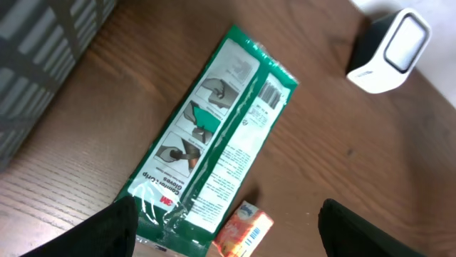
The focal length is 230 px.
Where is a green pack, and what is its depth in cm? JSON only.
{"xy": [214, 150], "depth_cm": 31.3}
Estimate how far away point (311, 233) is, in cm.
39.4
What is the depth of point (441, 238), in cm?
55.9
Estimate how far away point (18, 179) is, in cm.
23.7
